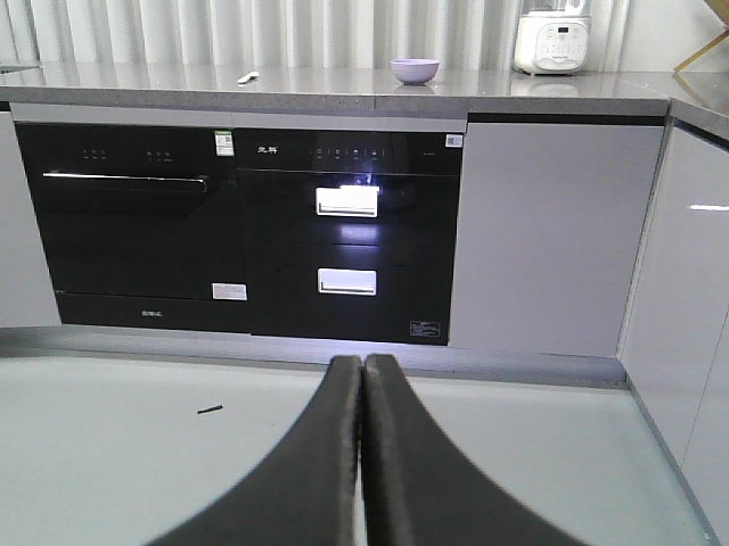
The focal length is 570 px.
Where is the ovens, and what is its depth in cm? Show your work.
Position in the image: (125, 228)
Endpoints: (40, 229), (455, 237)
Size in pixels = √((455 - 40)² + (237 - 229)²) = 415 px
Physical size ≈ 116.2 cm
Distance from the camera = focal length · physical size / size in pixels = 570 · 116.2 / 415 = 159.6 cm
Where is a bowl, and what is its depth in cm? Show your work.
Position in the image: (416, 71)
Endpoints: (393, 72), (436, 72)
Size in pixels = 436 - 393 = 43 px
Physical size ≈ 11.4 cm
Distance from the camera = focal length · physical size / size in pixels = 570 · 11.4 / 43 = 151.1 cm
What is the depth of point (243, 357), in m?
1.759
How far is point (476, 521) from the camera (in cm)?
6.3
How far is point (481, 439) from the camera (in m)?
1.445
